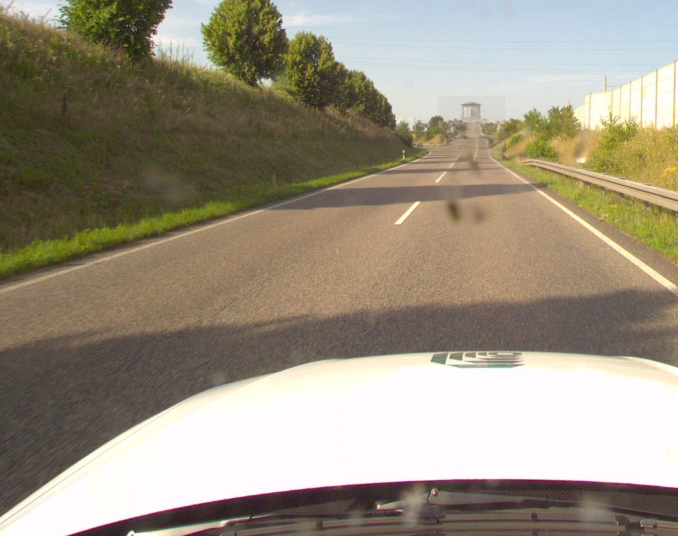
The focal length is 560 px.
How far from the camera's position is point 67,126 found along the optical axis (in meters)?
17.2

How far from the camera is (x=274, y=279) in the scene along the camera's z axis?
6822mm

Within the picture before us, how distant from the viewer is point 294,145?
107 ft

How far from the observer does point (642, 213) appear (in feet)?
33.3

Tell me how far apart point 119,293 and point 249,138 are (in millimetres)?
22004

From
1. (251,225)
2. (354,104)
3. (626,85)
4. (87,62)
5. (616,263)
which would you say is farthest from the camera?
(354,104)

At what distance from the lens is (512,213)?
11.6 m

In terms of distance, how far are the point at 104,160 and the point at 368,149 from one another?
37820mm

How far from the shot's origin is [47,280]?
7.60m

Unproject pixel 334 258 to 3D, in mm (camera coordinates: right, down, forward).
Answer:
(-2, -146, 7823)

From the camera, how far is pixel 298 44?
51.8 metres

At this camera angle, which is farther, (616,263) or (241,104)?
(241,104)

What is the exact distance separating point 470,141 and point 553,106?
51.2 feet

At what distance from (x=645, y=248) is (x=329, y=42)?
51.1 meters

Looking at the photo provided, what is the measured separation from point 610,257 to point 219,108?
24.1 m

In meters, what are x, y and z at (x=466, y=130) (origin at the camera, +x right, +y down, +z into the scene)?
(9.47, -9.89, 40.01)

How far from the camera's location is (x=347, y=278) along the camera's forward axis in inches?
260

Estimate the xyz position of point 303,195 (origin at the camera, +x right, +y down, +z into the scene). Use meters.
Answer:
(-1.00, -2.23, 17.79)

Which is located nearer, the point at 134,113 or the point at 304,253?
the point at 304,253

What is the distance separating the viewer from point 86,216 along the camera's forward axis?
44.4 feet

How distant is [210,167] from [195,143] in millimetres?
1816

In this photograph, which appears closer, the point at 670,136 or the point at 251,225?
the point at 251,225

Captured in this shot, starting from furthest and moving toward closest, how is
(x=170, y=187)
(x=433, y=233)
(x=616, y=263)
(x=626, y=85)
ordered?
(x=626, y=85), (x=170, y=187), (x=433, y=233), (x=616, y=263)
